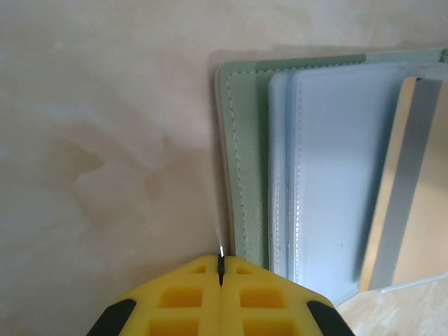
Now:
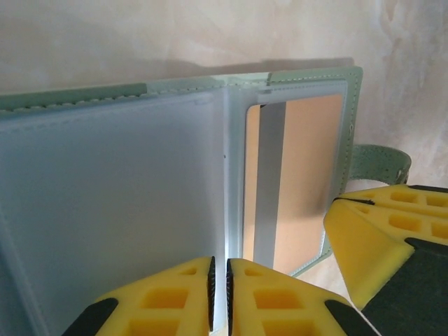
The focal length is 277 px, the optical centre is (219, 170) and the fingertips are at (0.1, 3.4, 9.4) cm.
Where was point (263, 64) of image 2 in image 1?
[436, 40]
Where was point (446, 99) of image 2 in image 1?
out of view
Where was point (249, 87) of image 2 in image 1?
[425, 60]
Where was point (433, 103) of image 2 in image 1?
out of view
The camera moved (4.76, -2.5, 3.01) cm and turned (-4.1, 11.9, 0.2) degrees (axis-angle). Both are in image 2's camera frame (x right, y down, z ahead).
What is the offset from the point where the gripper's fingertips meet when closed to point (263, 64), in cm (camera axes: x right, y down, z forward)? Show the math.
Match in image 1: (436, 40)
Lens distortion: small
Corrected for the turn = (436, 40) rotated by (4.1, -11.9, -0.2) degrees = (360, 33)
Disparity in x = 360 − 263 = 97 px
Pixels from centre = 360 − 219 = 141 px
Depth = (focal length × move right − pixels from centre × move ahead) ÷ disparity = (277 × 4.76 − 141 × 3.01) ÷ 97 = (1318.52 − 424.41) ÷ 97 = 894.11 ÷ 97 = 9.2 cm
Right of the camera = (x − centre x) × depth ÷ focal length = (263 − 219) × 9.2 ÷ 277 = 1.5 cm
Down from the camera = (y − centre y) × depth ÷ focal length = (64 − 170) × 9.2 ÷ 277 = -3.5 cm
From the fingertips = (right, down, depth) − fingertips = (1.5, -3.5, 9.2) − (0.1, 3.4, 9.4) = (1.4, -6.9, -0.2) cm
Between the fingers? no
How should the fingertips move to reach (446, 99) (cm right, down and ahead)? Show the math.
Match in image 1: out of view, so can't triangulate
Estimated depth ≈ 21.8 cm
Right of the camera ≈ 18.2 cm
Down from the camera ≈ -5.7 cm
From the fingertips = (right, down, depth) − fingertips = (18.2, -5.7, 21.8) − (0.1, 3.4, 9.4) = (18.1, -9.1, 12.4) cm
Between the fingers? no
